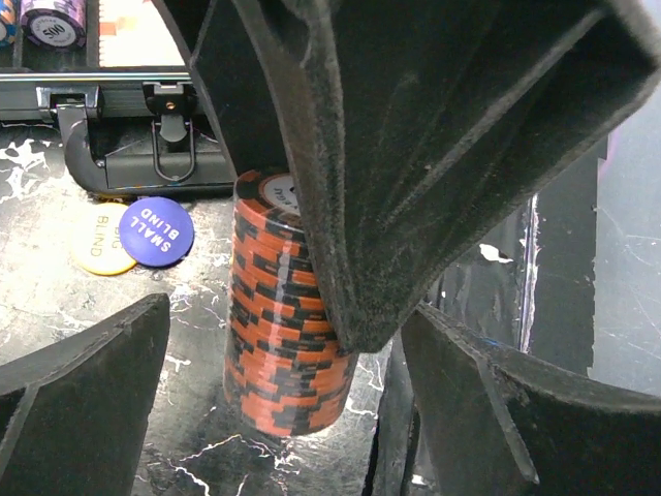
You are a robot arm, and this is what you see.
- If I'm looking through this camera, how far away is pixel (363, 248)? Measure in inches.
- 3.4 inches, roughly.
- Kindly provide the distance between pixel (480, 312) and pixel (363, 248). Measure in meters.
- 0.268 meters
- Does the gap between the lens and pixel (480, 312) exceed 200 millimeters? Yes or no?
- Yes
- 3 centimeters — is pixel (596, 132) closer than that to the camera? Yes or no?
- No
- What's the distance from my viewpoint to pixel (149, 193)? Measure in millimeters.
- Somewhere near 286 millimeters.
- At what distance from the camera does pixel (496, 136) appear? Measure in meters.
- 0.087 meters from the camera.
